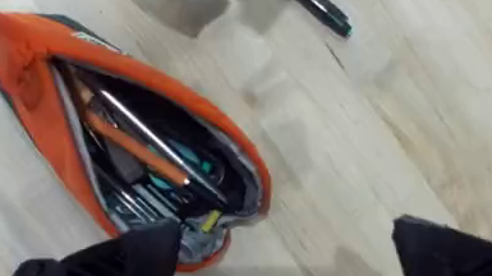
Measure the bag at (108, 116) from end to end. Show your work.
Physical size: about 20.9 cm
Opposite edges: (5, 13), (229, 237)
Size in the image = sqrt((229 - 5)^2 + (237 - 13)^2) = 317 px
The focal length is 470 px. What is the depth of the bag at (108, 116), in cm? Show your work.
Depth = focal length * physical size / size in the image = 470 * 20.9 / 317 = 31.0 cm
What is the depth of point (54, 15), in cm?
36.4
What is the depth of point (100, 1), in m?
0.382
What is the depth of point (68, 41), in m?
0.284
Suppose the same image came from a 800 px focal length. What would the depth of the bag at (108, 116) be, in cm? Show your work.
Depth = focal length * physical size / size in the image = 800 * 20.9 / 317 = 52.7 cm
